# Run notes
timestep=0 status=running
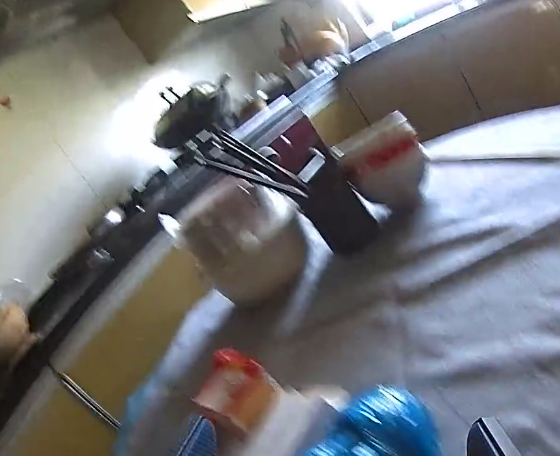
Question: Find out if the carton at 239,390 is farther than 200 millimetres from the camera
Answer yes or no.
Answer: yes

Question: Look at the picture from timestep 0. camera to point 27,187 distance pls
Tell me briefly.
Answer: About 1157 millimetres from the camera.

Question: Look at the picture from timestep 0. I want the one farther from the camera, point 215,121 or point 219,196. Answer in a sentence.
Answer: The more distant is point 215,121.

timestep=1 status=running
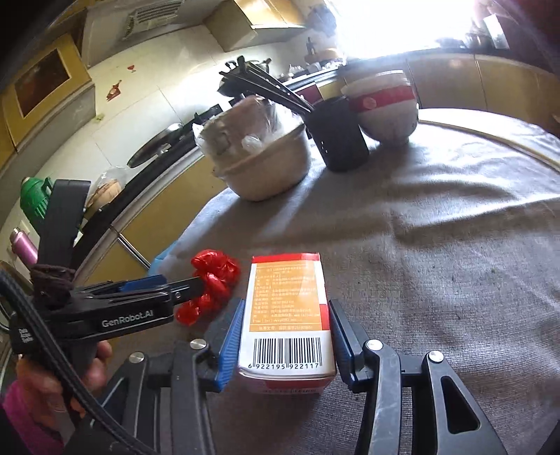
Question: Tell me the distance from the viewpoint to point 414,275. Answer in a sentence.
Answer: That's 136 millimetres.

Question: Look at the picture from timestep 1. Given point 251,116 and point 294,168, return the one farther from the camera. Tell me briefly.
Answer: Looks like point 294,168.

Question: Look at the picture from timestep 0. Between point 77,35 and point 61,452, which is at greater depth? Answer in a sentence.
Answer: That would be point 77,35.

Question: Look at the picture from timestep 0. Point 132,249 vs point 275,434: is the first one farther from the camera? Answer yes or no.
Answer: yes

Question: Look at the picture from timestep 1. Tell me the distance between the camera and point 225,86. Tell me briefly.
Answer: About 819 millimetres from the camera.

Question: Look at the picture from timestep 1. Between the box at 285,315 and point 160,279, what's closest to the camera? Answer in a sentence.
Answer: It looks like the box at 285,315 is nearer.

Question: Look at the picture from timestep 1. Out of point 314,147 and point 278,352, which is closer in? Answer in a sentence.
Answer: The nearer one is point 278,352.

